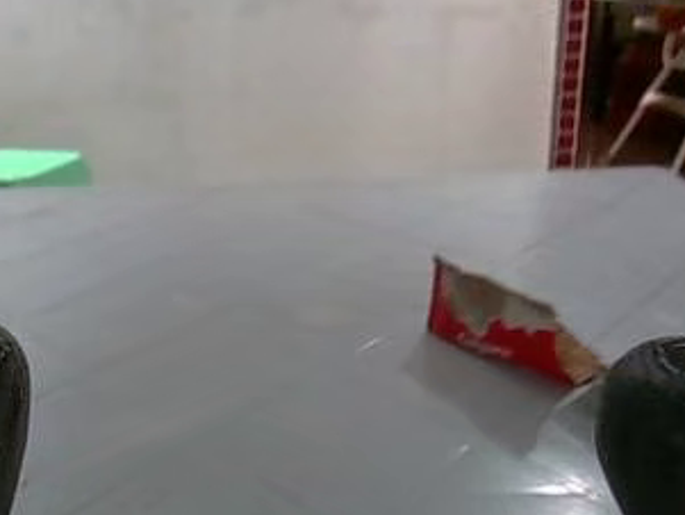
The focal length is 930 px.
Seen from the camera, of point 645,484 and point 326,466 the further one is point 326,466.
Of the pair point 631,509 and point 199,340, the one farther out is point 199,340.
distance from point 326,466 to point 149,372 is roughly 15.1 cm
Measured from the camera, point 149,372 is 54.9 cm away.
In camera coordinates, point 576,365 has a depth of 52.9 cm.
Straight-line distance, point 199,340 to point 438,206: 37.7 cm.
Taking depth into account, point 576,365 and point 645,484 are 44.4 cm apart.
